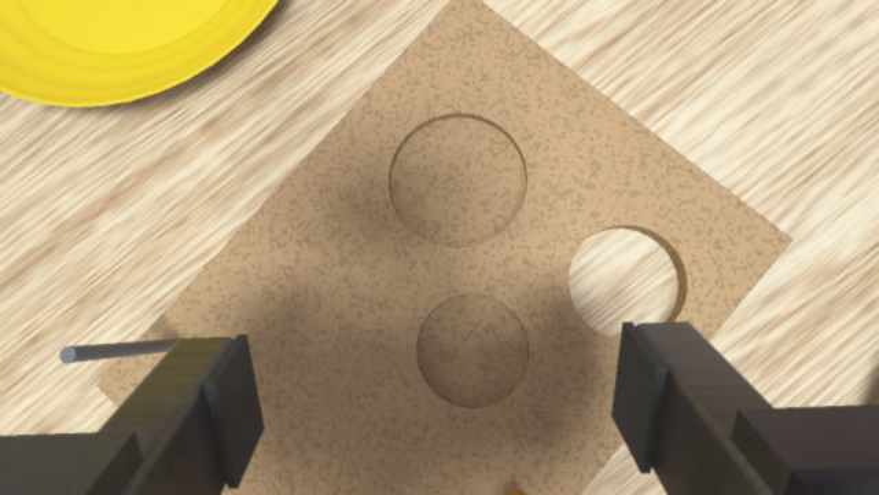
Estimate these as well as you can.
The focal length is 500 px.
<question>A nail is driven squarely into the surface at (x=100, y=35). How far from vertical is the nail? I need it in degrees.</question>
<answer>0</answer>
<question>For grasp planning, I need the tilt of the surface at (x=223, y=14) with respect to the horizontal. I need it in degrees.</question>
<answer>24</answer>
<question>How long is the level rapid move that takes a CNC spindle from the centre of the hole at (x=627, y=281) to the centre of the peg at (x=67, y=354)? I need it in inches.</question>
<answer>6</answer>
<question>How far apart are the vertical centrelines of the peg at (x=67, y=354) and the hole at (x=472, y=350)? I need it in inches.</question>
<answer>4</answer>
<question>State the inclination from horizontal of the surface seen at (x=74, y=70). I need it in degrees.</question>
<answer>26</answer>
